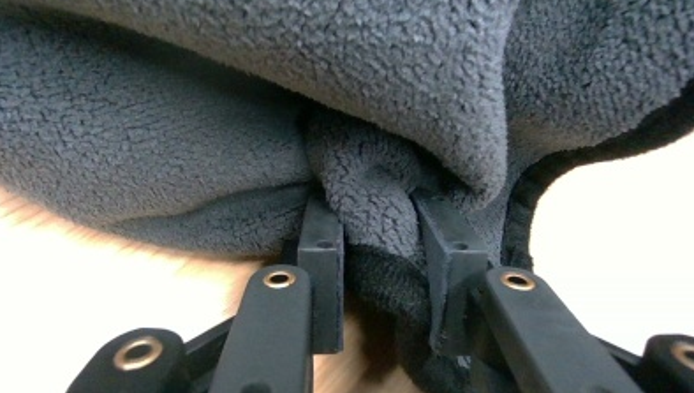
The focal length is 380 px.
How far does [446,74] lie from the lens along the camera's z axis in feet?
0.212

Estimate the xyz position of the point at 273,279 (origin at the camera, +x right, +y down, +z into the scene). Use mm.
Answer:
(-14, 16, 72)

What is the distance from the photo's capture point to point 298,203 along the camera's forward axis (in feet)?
0.330

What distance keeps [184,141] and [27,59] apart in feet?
0.100

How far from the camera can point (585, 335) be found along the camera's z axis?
0.057 metres

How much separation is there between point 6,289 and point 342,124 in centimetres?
10.7

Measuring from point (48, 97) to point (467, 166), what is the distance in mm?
85

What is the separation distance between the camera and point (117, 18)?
0.199 ft

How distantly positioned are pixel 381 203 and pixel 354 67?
3.5cm

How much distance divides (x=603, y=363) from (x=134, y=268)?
0.337ft

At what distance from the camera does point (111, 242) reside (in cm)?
10.8

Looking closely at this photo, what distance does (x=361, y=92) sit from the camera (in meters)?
0.067

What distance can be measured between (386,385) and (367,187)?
5.4 centimetres

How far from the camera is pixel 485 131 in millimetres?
75

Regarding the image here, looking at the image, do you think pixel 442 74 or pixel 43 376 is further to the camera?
pixel 43 376

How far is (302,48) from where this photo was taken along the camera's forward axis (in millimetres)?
60

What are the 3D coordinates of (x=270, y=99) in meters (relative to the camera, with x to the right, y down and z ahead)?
(-0.018, -0.023, 0.089)

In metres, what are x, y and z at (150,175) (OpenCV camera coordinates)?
(-0.044, -0.005, 0.084)

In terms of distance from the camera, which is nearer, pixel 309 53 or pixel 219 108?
pixel 309 53

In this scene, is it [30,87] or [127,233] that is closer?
[30,87]

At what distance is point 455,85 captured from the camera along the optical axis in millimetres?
66
